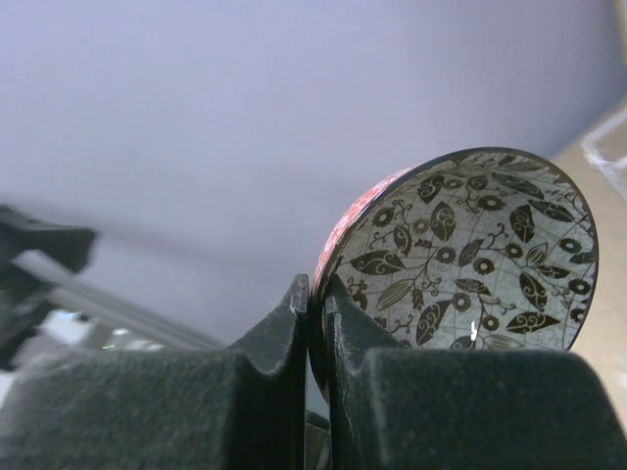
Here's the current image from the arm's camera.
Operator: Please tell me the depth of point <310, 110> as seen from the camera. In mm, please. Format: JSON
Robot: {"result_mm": 525}
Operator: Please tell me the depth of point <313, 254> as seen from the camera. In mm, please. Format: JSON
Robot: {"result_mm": 665}
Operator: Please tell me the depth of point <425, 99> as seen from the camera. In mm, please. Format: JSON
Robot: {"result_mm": 514}
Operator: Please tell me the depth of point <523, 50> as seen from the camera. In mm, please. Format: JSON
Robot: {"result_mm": 475}
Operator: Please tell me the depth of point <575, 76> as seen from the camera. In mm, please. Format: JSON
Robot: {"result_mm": 489}
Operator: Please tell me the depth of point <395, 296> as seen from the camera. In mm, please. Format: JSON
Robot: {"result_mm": 168}
